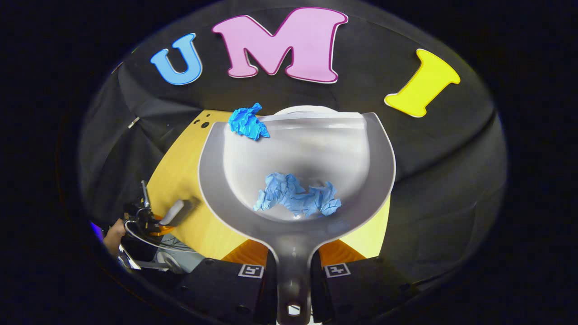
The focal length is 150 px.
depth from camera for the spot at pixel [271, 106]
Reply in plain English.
Somewhere near 48.1 centimeters.
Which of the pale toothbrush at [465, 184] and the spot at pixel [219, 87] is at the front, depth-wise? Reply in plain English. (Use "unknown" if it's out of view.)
unknown
